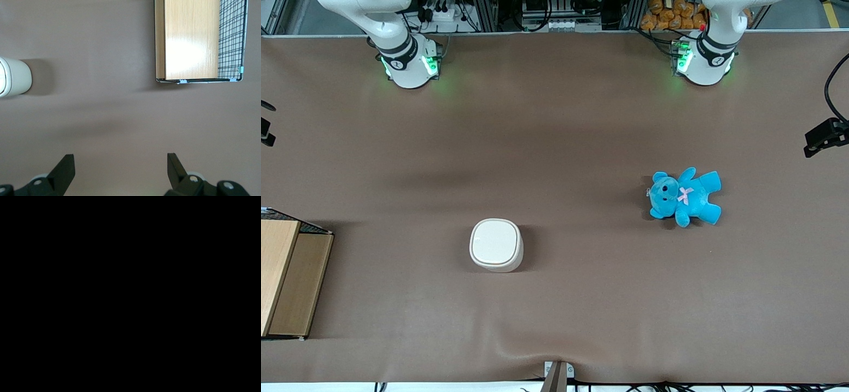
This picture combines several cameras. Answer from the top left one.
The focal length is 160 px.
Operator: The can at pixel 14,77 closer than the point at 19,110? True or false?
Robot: True.
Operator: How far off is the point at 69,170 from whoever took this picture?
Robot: Approx. 128 mm.
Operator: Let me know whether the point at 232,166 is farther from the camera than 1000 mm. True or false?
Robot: False.
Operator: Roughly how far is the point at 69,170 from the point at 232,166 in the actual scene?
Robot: Approx. 765 mm.
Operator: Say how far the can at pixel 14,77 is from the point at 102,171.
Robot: Approx. 476 mm.
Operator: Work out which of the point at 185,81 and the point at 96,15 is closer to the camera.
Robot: The point at 185,81.
